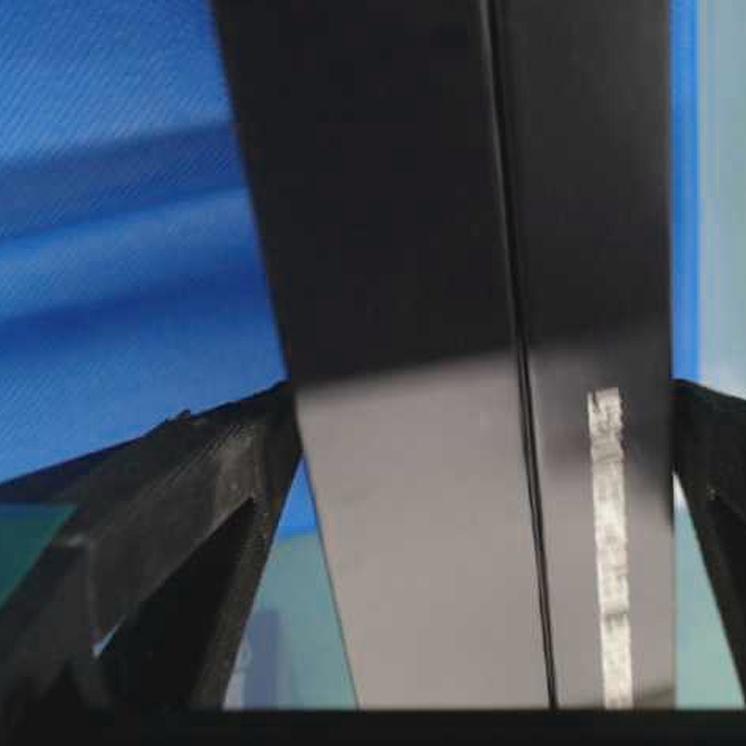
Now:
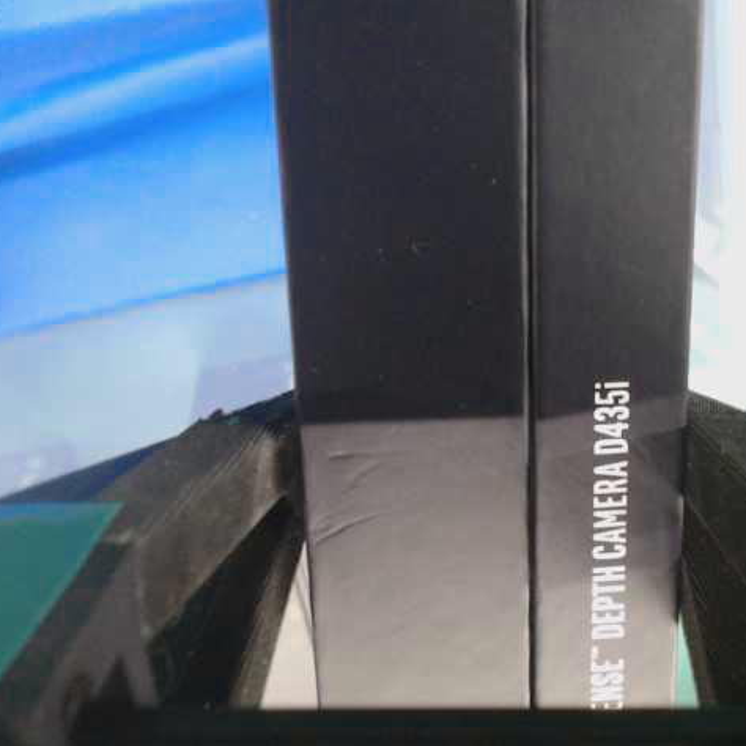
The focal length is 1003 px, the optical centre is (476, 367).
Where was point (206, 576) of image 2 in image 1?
on the gripper
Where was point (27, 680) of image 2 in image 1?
on the gripper
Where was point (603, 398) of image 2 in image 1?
moved
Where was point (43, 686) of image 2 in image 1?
on the gripper
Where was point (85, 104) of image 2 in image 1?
out of view
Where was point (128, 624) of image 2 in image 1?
on the gripper
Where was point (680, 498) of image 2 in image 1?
moved
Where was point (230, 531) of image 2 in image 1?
on the gripper
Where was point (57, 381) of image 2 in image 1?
out of view
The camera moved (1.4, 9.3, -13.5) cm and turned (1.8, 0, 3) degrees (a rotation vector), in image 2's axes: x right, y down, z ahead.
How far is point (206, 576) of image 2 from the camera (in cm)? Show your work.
Match in image 1: it moves with the camera, so can't triangulate
Estimated depth ≈ 12.9 cm
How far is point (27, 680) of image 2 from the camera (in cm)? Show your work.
Match in image 1: it moves with the camera, so can't triangulate
Estimated depth ≈ 9.2 cm
